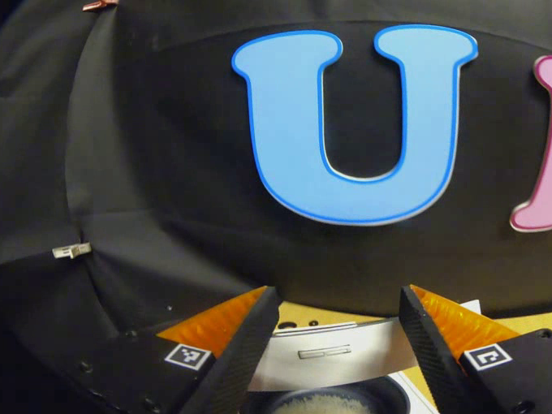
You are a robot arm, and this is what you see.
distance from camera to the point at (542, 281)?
Approx. 11 inches
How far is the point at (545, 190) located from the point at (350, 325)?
Approx. 13 inches
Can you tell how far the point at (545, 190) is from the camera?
Approx. 8 inches
